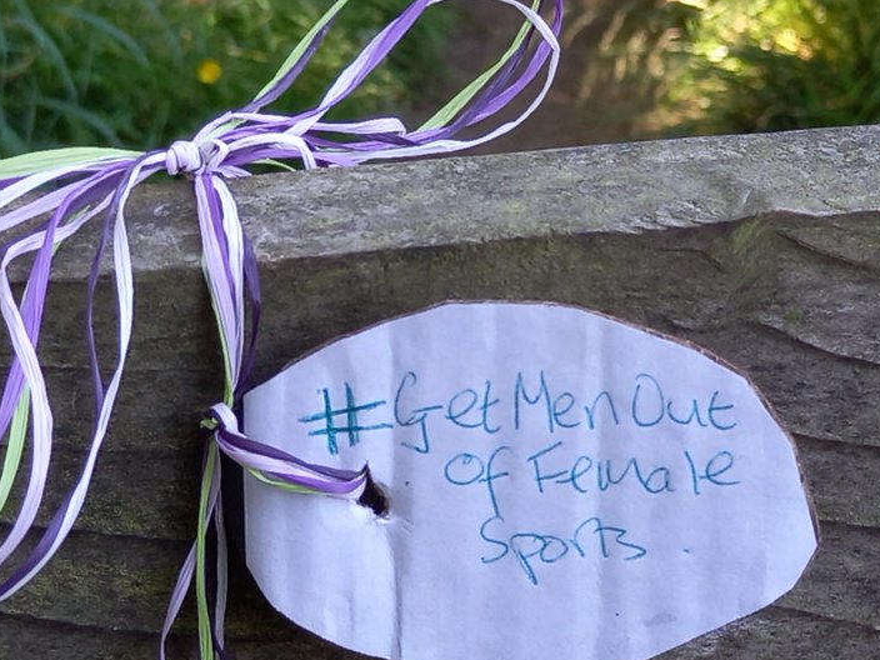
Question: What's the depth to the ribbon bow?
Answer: 18.0 inches

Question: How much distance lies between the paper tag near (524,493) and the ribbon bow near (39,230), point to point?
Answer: 4.4 inches

